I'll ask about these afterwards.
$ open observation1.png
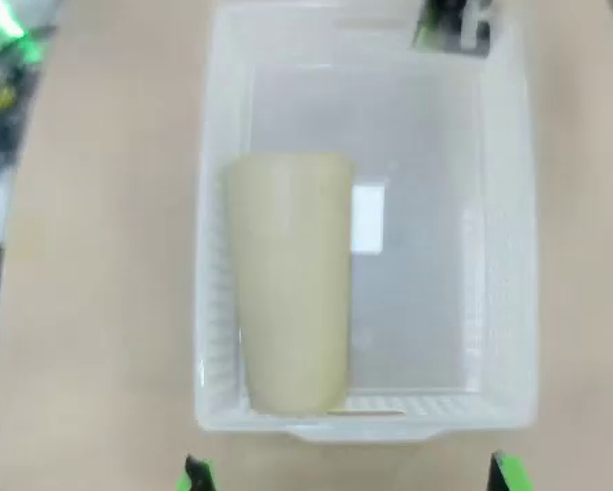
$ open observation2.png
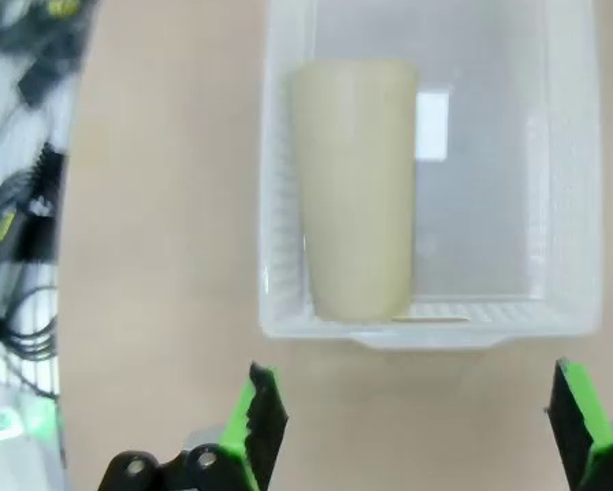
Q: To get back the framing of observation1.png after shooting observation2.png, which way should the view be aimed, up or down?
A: Up
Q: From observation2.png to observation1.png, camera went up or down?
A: Up
